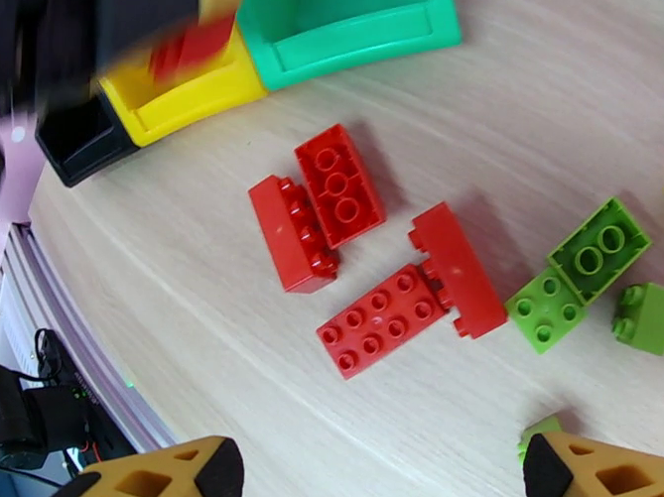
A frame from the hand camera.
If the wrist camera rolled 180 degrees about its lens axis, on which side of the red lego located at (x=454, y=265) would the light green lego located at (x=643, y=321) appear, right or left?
Left.
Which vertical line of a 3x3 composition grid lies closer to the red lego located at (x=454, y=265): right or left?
Right.
